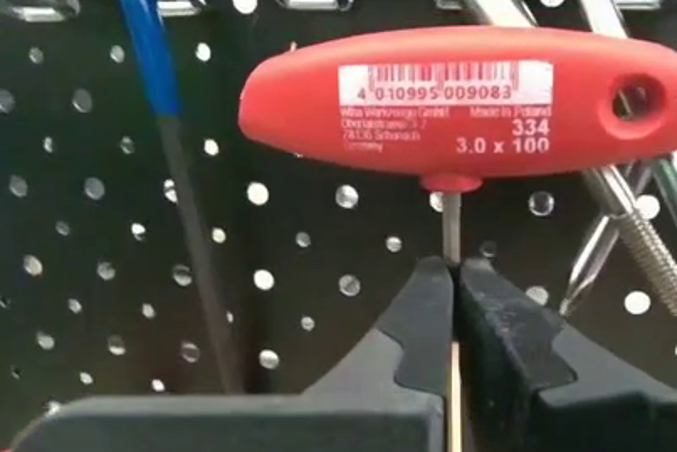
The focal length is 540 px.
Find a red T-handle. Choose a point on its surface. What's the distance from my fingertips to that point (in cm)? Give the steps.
Where the fingertips would meet: at (454, 280), depth ≈ 10.9 cm
Red T-handle: at (456, 105), depth ≈ 8.7 cm
Ahead = object depth − fingertip depth = 8.7 − 10.9 = -2.2 cm
Right of the fingertips ≈ -0.2 cm
Down from the fingertips ≈ -3.2 cm
Total distance = √(ahead² + right² + down²) = √((-2.2)² + (-0.2)² + (-3.2)²) = 3.9 cm
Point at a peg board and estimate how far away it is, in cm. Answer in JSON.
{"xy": [73, 306], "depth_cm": 17.0}
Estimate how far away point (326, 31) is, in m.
0.135
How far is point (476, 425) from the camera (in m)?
0.086
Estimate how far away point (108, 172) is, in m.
0.155
